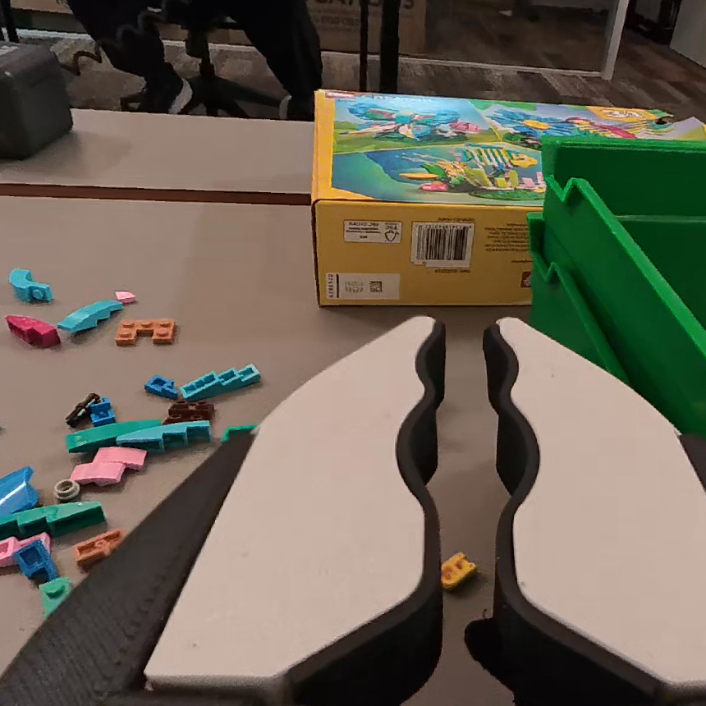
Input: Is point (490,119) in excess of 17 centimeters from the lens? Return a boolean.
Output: True
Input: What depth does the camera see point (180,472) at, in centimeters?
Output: 26.7 centimeters
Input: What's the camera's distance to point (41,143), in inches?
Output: 20.4 inches
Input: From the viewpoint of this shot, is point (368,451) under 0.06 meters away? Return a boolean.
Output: False
